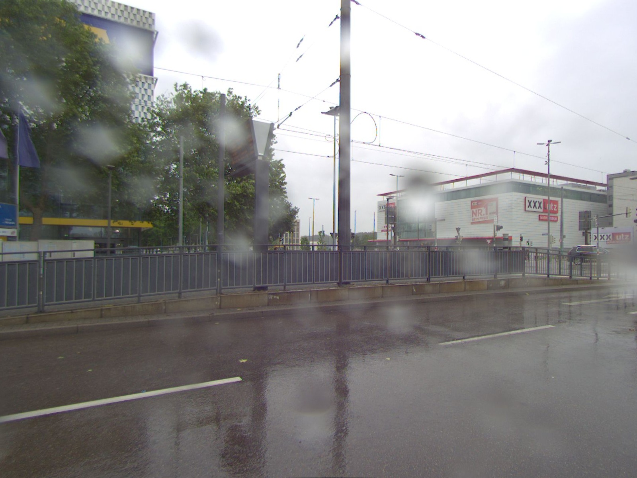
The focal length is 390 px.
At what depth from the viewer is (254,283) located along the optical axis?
8.27 m

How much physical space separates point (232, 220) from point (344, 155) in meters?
28.5

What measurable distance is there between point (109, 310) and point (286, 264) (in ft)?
11.3

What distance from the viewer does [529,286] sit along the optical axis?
11980 millimetres

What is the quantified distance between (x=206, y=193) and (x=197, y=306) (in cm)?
3015

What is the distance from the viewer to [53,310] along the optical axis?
6.46m

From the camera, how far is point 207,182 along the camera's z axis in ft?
118

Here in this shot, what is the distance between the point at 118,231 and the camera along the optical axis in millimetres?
52215

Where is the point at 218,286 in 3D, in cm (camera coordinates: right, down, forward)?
(-203, 93, 811)

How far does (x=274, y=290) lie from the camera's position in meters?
8.32

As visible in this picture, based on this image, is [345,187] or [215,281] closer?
[215,281]

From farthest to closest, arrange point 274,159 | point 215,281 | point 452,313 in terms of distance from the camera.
point 274,159
point 452,313
point 215,281

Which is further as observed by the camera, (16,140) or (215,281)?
(16,140)

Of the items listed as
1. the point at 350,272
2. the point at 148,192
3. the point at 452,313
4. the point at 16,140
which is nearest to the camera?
the point at 350,272

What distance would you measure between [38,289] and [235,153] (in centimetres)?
474

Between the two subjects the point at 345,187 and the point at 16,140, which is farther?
the point at 16,140

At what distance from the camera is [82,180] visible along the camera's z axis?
31092 mm

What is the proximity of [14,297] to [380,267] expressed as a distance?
728 centimetres

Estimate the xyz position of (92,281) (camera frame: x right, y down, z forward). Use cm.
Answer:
(-385, 70, 686)

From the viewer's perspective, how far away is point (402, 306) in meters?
9.47

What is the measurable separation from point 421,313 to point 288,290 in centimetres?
392

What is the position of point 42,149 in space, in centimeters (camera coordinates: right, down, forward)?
(-2383, -746, 3493)

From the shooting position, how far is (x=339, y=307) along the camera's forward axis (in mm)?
8493
